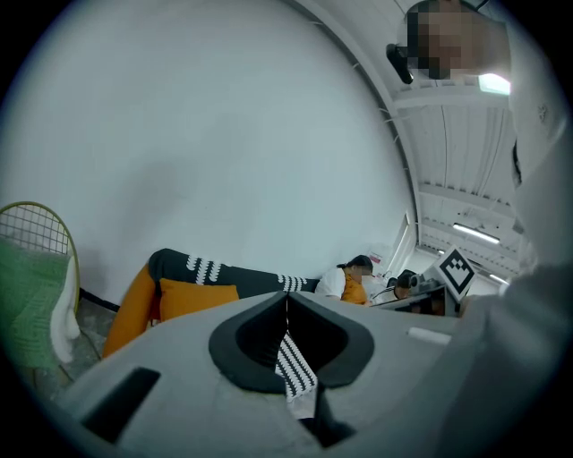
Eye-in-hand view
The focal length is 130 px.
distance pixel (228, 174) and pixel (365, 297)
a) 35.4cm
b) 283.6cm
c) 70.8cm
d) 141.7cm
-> d) 141.7cm
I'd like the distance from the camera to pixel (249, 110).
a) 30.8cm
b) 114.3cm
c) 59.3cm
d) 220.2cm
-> c) 59.3cm
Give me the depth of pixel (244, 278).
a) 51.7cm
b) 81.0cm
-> b) 81.0cm
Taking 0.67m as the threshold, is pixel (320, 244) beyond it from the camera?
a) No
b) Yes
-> b) Yes
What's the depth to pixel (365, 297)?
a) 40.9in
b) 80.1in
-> a) 40.9in
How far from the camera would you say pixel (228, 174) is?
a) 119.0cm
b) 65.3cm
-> b) 65.3cm
